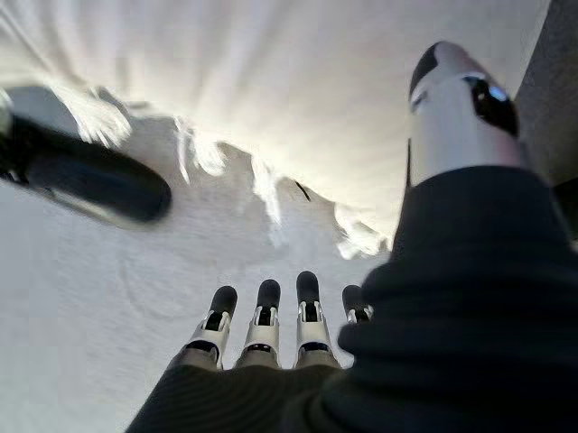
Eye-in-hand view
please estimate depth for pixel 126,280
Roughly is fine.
Around 18 cm
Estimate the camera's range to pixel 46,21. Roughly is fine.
Around 16 cm
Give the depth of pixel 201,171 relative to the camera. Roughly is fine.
Around 18 cm
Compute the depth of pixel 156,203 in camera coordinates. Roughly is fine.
Around 18 cm
